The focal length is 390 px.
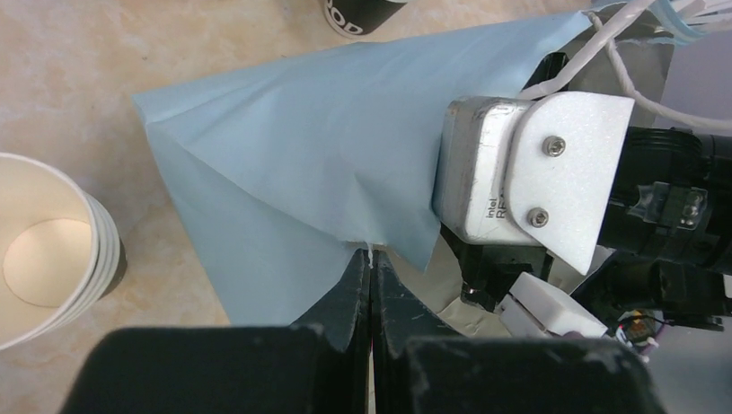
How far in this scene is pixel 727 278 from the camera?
0.384 m

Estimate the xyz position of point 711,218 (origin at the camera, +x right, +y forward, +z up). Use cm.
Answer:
(13.2, 14.4, -0.4)

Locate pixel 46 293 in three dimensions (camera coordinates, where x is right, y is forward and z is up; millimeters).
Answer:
(-217, 263, -58)

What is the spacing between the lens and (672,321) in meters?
0.437

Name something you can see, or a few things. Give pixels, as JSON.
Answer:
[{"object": "light blue paper bag", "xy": [317, 146]}]

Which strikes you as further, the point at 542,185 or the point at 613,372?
the point at 542,185

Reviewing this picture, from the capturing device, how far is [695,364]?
1.840 feet

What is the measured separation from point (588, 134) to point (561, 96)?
1.3 cm

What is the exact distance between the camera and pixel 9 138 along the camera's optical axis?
312mm

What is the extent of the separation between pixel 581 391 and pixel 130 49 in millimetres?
430

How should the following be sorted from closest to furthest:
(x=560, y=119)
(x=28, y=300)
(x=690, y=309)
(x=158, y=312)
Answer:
(x=560, y=119)
(x=28, y=300)
(x=158, y=312)
(x=690, y=309)

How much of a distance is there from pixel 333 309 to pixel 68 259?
0.898 feet

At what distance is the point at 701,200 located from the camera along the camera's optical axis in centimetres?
14.2

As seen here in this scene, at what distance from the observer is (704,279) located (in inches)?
15.79

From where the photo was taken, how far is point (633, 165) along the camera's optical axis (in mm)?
154

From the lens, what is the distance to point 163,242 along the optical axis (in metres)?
0.339

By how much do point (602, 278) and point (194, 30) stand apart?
1.864ft

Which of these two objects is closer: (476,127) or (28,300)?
(476,127)
